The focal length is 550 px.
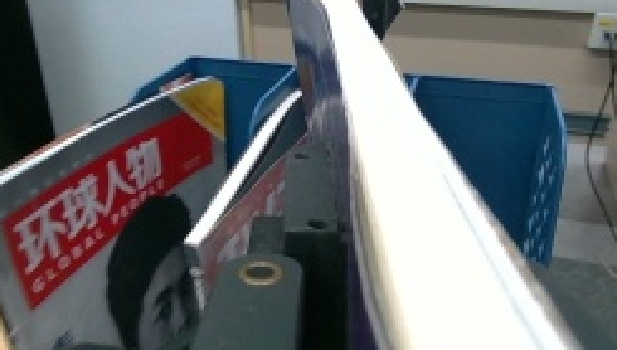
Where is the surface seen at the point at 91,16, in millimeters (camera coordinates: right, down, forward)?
(-678, -497, 1687)

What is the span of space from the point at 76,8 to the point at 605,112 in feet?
5.116

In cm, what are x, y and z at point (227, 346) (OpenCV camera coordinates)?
(-0.9, 1.9, 6.2)

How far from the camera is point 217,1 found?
1543 mm

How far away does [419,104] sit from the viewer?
363 millimetres

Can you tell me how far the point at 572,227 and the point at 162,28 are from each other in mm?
1381

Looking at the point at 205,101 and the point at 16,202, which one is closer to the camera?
the point at 16,202

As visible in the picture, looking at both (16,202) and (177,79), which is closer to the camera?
(16,202)

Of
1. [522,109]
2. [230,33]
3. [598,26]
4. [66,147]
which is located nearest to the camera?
[66,147]

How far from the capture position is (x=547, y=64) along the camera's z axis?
1.368m

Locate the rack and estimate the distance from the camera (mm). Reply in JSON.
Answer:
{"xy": [494, 144], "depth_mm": 361}

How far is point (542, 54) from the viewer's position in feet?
4.459

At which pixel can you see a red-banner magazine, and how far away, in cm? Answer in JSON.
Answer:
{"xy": [109, 215], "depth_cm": 31.6}

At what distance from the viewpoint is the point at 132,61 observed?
1.729 meters

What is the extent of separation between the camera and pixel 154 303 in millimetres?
363

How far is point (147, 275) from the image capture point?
0.354m

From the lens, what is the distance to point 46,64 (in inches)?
72.03

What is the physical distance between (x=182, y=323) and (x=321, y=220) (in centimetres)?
33.8

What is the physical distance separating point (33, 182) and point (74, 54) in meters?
1.699
